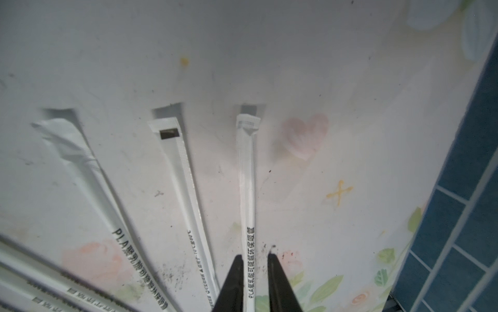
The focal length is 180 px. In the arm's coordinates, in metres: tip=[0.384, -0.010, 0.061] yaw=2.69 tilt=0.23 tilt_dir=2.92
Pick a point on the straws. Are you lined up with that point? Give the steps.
Straws: pixel (246, 189)
Spot straight below the gripper: (239, 206)
Offset right in the picture ~ 0.006 m
Offset up in the picture ~ 0.014 m
Picture right, in the arm's axes = (cos(yaw), sin(yaw)) = (cos(2.69), sin(2.69)) = (-0.900, 0.436)
Picture up, in the arm's axes = (-sin(yaw), cos(yaw)) = (-0.436, -0.900)
Move = offset right * picture right + offset up * picture up = 0.006 * (-0.900, 0.436) + 0.014 * (-0.436, -0.900) = (-0.012, -0.010) m
New position = tip + move = (0.384, -0.010) + (-0.012, -0.010) = (0.372, -0.020) m
Length of the move = sqrt((-0.012)**2 + (-0.010)**2) = 0.016 m
Lined up (within 0.02 m)? 0.016 < 0.02, so yes
